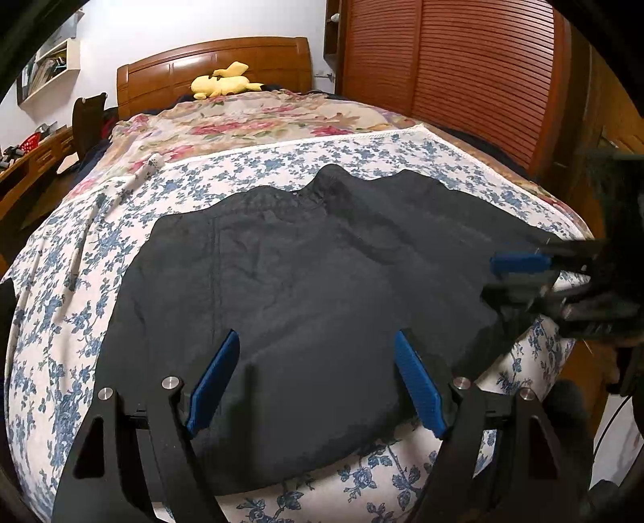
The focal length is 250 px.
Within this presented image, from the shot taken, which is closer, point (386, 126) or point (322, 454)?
point (322, 454)

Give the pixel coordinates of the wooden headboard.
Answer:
(213,60)

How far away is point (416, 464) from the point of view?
117 mm

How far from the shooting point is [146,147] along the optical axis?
0.636 meters

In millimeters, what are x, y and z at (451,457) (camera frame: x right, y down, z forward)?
(34, 46, 41)

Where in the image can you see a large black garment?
(305, 257)

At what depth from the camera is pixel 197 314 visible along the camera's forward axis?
163 millimetres

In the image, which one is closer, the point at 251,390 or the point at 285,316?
the point at 251,390

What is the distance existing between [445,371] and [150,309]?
197 mm

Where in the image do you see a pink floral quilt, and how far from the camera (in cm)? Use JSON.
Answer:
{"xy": [250, 120], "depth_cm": 82.4}

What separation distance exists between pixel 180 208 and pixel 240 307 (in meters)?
0.274

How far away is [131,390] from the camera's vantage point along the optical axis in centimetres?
10.7

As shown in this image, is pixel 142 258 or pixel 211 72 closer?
pixel 142 258

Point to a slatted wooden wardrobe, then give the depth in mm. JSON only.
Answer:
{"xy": [455, 81], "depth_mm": 625}

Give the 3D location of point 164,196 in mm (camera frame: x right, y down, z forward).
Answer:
(-276, -135, 378)

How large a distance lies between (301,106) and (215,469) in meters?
1.277

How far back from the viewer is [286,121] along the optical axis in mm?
762

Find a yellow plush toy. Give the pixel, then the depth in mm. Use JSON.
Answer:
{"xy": [223, 82], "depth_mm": 1088}

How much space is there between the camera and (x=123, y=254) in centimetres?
26.7

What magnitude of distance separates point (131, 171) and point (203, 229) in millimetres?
502

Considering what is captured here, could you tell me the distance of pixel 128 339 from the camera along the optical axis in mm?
138

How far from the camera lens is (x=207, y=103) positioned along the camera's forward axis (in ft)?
3.423
